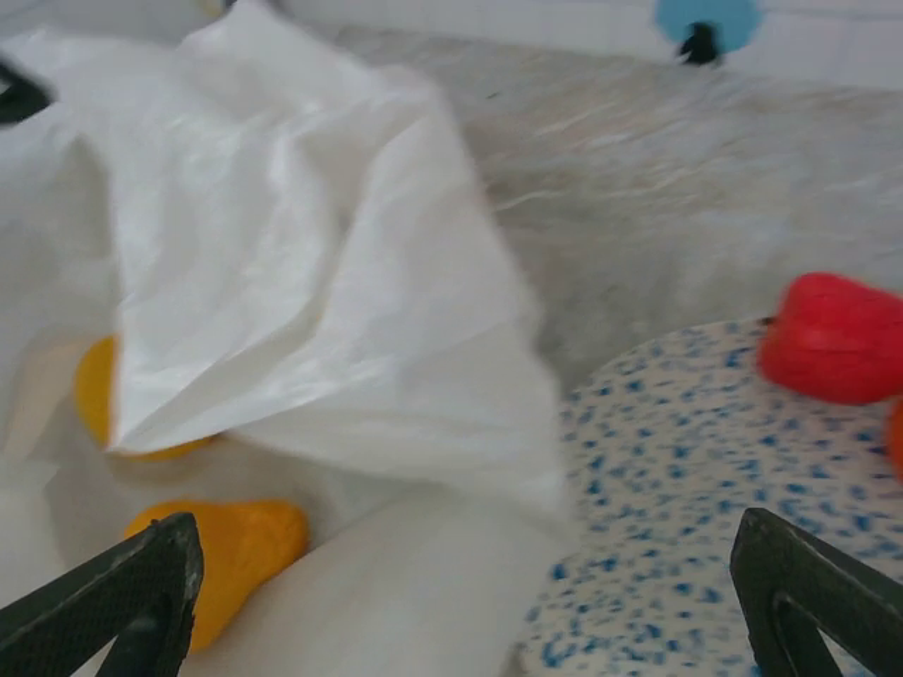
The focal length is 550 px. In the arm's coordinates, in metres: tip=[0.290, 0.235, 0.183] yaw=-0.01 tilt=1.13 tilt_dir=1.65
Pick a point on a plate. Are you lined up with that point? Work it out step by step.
Plate: at (663, 466)
Where the gripper would land if it went straight down: (546, 675)
Offset right in the picture ≈ 0.064 m
Offset up in the picture ≈ 0.087 m
Picture right, in the arm's axes = (cos(yaw), sin(yaw)) = (cos(-0.01), sin(-0.01)) = (1.000, -0.010)
Picture up, in the arm's axes = (-sin(yaw), cos(yaw)) = (0.010, 1.000)
Move = offset right × picture right + offset up × picture up = 0.064 × (1.000, -0.010) + 0.087 × (0.010, 1.000) = (0.065, 0.086) m
Target = tip + move = (0.290, 0.235) + (0.065, 0.086) = (0.355, 0.321) m
Length of the move = √(0.065² + 0.086²) = 0.108 m
Lined up (within 0.02 m)? 0.108 ≥ 0.02, so no
